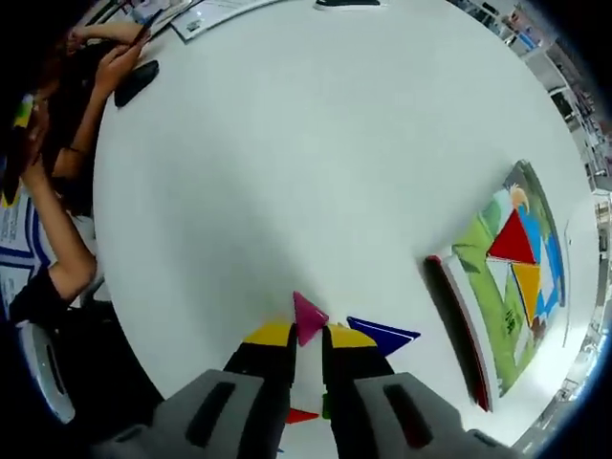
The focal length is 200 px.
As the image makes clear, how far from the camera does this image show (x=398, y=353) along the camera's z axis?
11.5 cm

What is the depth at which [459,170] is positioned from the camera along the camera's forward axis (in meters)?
0.127

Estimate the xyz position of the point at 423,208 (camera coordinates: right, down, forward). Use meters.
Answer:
(0.081, -0.015, 0.126)

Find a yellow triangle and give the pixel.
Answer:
(529, 281)

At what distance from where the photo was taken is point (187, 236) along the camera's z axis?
0.135m

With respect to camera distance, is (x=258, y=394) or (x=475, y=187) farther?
(x=475, y=187)

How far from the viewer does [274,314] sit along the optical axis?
0.124 metres

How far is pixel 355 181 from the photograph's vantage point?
5.16 inches

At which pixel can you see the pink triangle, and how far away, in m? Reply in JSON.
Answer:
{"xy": [307, 316], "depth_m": 0.121}

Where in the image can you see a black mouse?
(139, 80)

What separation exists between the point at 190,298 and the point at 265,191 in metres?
0.099

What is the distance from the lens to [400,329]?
0.385ft

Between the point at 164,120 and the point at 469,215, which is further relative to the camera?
the point at 164,120

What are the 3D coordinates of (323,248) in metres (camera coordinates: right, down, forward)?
(0.010, 0.011, 0.127)

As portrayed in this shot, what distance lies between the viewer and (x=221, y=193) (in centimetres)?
13.6

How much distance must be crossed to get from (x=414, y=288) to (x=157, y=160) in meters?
0.244

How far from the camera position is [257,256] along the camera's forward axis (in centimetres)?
12.9

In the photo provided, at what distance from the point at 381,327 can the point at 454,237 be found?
0.277 ft

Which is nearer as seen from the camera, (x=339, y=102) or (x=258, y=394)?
(x=258, y=394)

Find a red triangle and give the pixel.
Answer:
[512, 244]

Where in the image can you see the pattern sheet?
(493,306)

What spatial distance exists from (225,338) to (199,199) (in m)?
0.107

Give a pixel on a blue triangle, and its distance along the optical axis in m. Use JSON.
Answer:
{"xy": [382, 336], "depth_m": 0.118}
